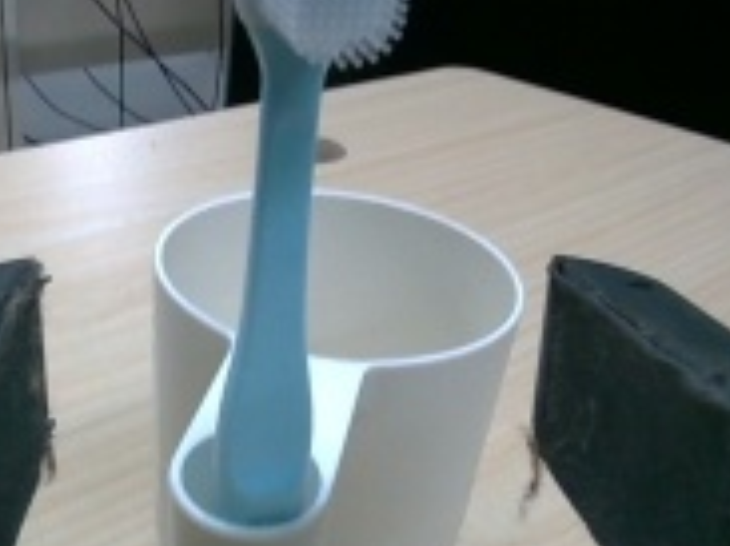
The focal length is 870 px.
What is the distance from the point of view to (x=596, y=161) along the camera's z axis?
54.4 centimetres

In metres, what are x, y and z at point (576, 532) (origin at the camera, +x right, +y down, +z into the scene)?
(0.059, 0.074, 0.261)

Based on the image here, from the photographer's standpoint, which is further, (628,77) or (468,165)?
(628,77)

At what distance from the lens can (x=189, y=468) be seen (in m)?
0.119

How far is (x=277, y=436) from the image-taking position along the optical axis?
0.348ft

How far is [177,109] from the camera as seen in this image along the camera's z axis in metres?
1.552

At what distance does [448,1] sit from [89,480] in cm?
108.9

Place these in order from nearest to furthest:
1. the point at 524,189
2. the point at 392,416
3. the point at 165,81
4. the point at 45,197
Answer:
the point at 392,416, the point at 45,197, the point at 524,189, the point at 165,81

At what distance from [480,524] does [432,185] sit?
25.5cm

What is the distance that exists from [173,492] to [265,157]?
0.050 meters

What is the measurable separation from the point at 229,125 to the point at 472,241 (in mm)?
364

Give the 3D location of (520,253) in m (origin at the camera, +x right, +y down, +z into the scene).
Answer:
(0.070, -0.009, 0.418)

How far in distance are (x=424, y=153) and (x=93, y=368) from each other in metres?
0.282

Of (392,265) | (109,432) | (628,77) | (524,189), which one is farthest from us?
(628,77)

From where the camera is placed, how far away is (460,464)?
17.5 cm

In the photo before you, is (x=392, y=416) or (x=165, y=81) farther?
(x=165, y=81)

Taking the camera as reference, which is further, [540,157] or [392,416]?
[540,157]

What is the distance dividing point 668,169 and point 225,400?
19.04 inches

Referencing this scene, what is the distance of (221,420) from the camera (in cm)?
10.7

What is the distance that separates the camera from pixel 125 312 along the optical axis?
1.093 feet

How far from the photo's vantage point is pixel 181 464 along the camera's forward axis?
4.66 inches

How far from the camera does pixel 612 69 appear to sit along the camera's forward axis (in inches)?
42.86

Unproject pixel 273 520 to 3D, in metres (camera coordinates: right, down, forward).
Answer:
(-0.012, 0.032, 0.112)
